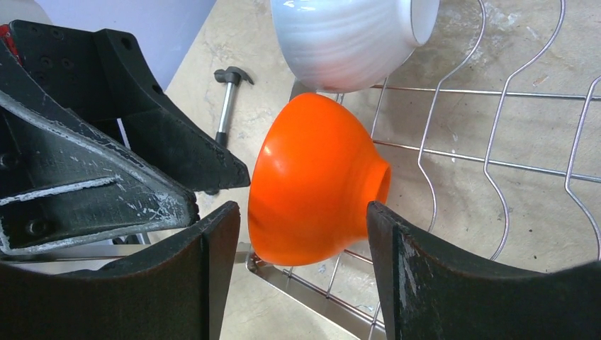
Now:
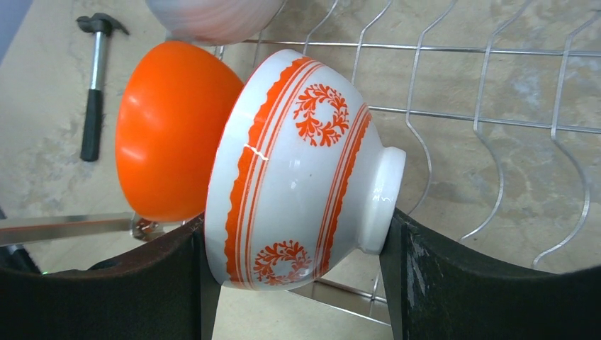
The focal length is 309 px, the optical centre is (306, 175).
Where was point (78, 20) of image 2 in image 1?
[215, 72]
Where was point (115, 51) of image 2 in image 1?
[240, 98]
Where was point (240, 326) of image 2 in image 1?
out of view
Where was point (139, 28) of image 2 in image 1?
[263, 79]
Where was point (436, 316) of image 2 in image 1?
on the gripper
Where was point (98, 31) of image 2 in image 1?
[230, 82]
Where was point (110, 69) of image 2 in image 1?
[235, 114]
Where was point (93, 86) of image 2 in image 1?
[220, 129]
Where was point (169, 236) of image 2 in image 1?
on the gripper
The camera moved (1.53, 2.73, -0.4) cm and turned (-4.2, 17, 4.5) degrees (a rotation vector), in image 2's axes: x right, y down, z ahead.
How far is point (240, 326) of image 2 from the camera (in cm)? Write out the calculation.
Match in image 1: out of view, so can't triangulate
Estimated depth ≈ 27.6 cm
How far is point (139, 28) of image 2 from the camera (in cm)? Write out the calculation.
Match in image 1: (263, 79)
Lens distortion: small
Corrected for the turn = (263, 79) rotated by (4.2, -17, -4.5) degrees = (150, 51)
Shift in y = 51 − 28 = 23 px
Pixels from centre = 51 − 175 = -124 px
Depth = (focal length × move down − pixels from centre × move ahead) / shift = (309 × 2.73 − (-124) × (-0.4)) / 23 = (843.57 − 49.6) / 23 = 793.97 / 23 = 34.5 cm
